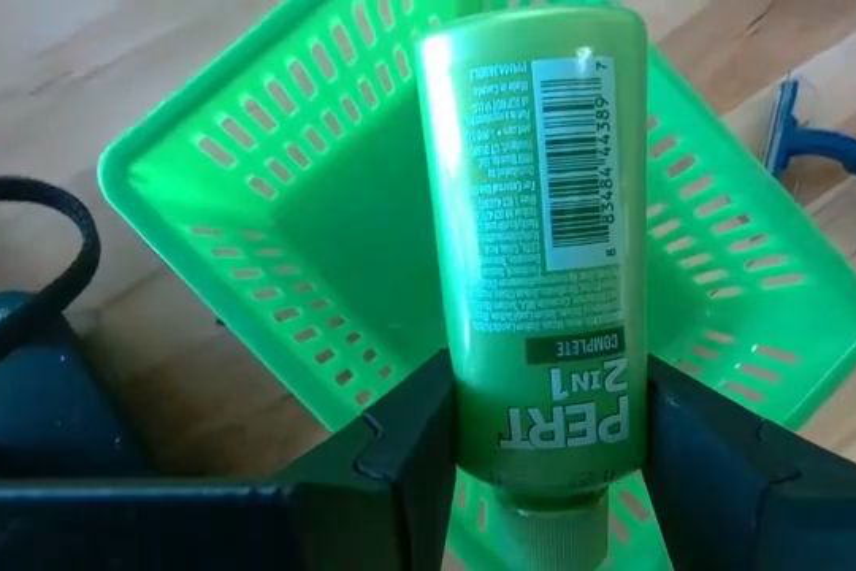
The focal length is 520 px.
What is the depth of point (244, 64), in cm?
12.3
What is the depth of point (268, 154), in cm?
15.3
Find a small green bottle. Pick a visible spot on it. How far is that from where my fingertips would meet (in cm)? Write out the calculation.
Where the fingertips would meet: pixel (540, 379), depth ≈ 11.0 cm
Small green bottle: pixel (530, 70), depth ≈ 7.1 cm
Ahead = object depth - fingertip depth = 7.1 - 11.0 = -3.9 cm
Right of the fingertips ≈ -0.5 cm
Down from the fingertips ≈ -4.9 cm
Straight-line distance = √(ahead² + right² + down²) = √((-3.9)² + (-0.5)² + (-4.9)²) = 6.3 cm
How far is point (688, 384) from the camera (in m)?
0.084
